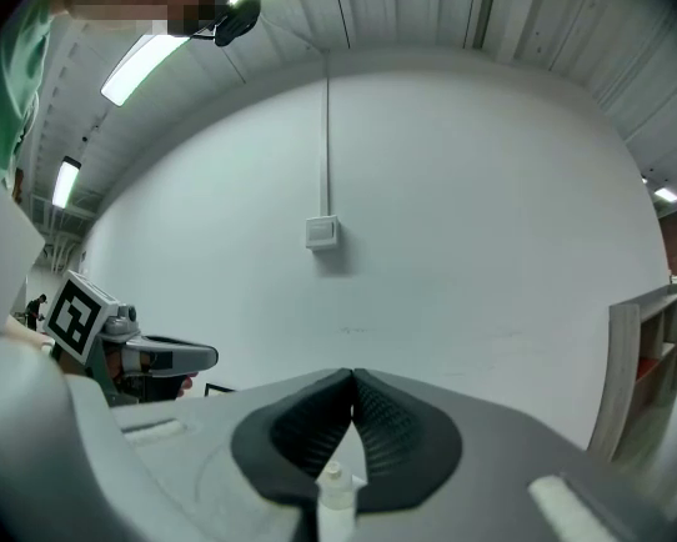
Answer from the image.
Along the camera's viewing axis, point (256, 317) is 55.8 cm out.
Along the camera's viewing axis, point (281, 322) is 53.5 cm out.
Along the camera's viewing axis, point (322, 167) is 58.9 cm out.
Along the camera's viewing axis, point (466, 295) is 43.1 cm out.
